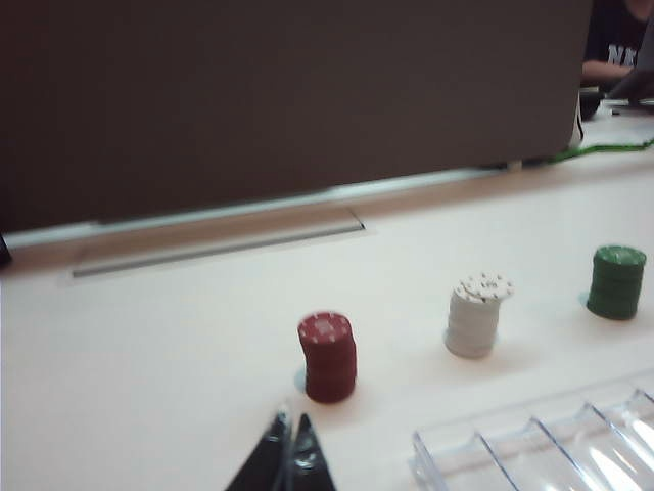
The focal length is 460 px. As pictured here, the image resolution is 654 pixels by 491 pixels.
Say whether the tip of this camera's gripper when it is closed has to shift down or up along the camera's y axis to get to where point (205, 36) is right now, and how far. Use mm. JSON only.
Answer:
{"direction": "up", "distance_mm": 306}

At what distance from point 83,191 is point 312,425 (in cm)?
49.6

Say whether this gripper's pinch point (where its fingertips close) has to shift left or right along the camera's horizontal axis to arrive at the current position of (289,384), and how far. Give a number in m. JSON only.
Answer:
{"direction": "left", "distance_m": 0.027}

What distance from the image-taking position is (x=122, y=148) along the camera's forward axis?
62.6 cm

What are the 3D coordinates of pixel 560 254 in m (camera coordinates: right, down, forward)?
(0.254, 0.008, 0.527)

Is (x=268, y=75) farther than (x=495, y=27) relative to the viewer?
No

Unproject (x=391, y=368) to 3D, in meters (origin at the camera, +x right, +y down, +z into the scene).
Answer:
(0.045, 0.097, 0.370)

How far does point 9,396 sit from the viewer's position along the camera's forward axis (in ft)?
1.23

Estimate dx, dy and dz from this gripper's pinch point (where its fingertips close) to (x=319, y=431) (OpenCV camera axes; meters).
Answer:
(-0.002, 0.088, 0.224)

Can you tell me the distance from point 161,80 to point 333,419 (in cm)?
49.0

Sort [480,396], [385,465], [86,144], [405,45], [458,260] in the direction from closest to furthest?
[385,465], [480,396], [458,260], [86,144], [405,45]

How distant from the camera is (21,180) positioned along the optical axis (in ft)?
2.00

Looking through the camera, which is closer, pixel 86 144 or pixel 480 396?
pixel 480 396

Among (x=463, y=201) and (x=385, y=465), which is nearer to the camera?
(x=385, y=465)

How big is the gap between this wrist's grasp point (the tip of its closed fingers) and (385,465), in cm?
22.1

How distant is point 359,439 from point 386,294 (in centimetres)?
18.8

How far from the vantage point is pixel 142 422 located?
0.34 m

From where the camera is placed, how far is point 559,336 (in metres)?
0.39

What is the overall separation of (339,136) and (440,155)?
0.18 meters

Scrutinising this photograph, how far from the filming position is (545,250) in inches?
21.26

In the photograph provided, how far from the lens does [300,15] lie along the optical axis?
61.5cm

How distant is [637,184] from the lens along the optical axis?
0.72 metres

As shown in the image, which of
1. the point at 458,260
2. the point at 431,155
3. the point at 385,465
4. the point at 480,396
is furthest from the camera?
the point at 431,155

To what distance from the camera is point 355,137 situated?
2.314 feet

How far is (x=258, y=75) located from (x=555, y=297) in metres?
0.46

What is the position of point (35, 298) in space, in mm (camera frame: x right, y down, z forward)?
(-337, 58, 523)

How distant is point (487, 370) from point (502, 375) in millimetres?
11
